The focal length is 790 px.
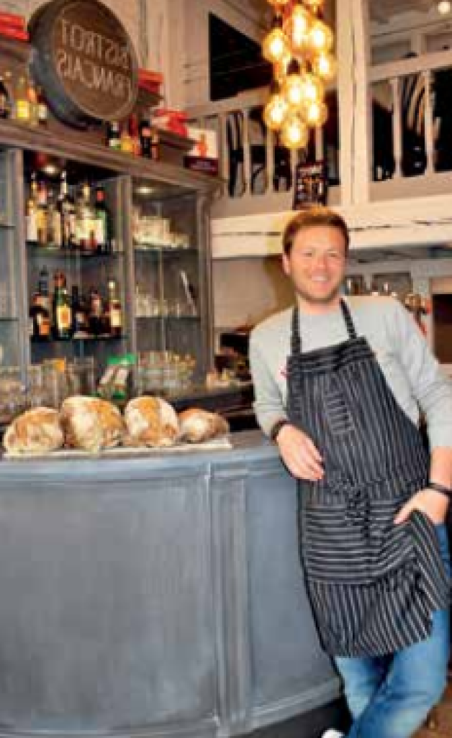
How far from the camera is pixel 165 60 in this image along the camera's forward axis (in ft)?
18.8

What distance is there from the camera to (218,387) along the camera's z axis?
454 centimetres

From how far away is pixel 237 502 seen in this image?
2.07 m

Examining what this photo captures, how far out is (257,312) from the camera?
6.70m

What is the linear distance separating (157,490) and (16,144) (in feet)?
7.37

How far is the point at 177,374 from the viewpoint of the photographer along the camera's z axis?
14.8ft

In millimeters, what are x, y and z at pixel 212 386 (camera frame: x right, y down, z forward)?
(-77, 102, 4539)

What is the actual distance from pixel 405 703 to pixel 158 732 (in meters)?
0.65

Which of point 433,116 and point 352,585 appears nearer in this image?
point 352,585

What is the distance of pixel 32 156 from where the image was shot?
3.83 m

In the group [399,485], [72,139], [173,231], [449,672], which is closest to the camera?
[399,485]

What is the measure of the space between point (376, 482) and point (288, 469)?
261 mm

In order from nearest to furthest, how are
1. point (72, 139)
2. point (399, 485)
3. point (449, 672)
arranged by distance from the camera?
point (399, 485)
point (449, 672)
point (72, 139)

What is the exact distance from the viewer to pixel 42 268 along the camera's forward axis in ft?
14.0

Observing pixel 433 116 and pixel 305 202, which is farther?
pixel 433 116

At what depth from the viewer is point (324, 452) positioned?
6.32 feet

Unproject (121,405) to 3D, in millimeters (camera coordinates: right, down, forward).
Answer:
(-482, 169, 3646)

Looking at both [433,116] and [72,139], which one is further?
[433,116]

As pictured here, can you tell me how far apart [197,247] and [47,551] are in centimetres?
328

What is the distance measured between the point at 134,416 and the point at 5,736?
2.98 ft

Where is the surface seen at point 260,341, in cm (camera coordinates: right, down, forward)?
(9, -7, 211)

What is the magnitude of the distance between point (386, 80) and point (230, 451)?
12.3 ft

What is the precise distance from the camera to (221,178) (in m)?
5.18
